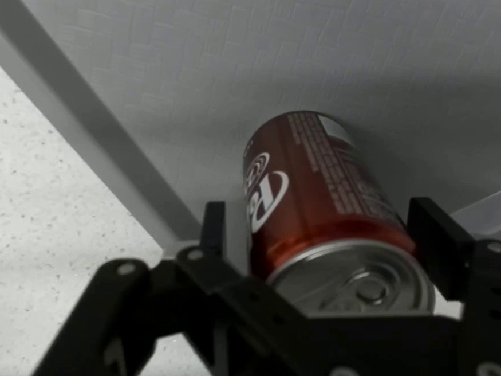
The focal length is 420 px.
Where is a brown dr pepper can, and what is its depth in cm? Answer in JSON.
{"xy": [332, 247], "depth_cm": 12.9}
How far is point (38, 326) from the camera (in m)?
0.268
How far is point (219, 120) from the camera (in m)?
0.207
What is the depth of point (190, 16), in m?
0.184
